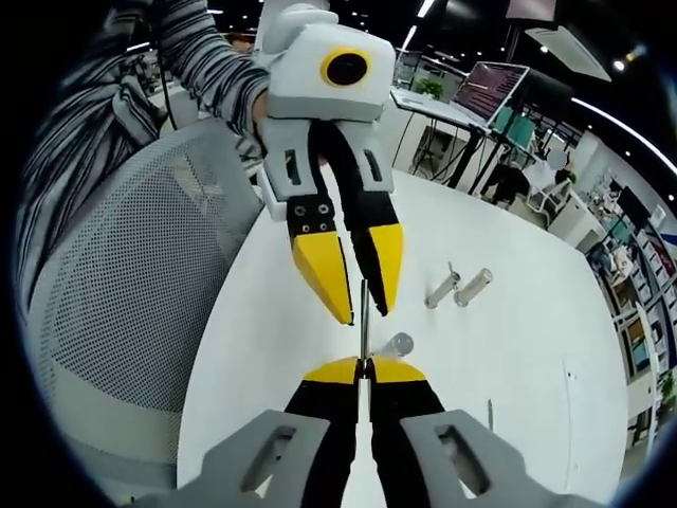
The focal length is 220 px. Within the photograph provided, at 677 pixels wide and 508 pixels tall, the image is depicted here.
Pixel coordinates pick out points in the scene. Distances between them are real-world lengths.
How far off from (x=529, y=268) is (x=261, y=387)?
0.54m

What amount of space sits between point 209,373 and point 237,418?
0.05 m

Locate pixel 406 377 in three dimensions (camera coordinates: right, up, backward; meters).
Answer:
(0.023, -0.050, -0.084)

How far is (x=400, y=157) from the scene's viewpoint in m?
1.85

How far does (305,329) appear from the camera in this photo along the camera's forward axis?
0.22 meters

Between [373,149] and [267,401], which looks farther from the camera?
[267,401]

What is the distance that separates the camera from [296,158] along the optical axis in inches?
4.47

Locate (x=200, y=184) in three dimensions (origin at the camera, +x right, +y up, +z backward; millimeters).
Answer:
(-188, 92, -220)

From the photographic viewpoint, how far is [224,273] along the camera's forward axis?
0.886 ft

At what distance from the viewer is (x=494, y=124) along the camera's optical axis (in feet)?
4.23

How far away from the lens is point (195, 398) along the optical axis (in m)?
0.14

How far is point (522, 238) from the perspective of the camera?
0.46 meters

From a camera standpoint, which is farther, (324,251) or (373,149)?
(373,149)

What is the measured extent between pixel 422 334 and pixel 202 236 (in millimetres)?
292

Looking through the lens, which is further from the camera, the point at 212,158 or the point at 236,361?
the point at 212,158

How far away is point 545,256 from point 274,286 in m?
0.66

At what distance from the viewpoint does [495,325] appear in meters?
0.27

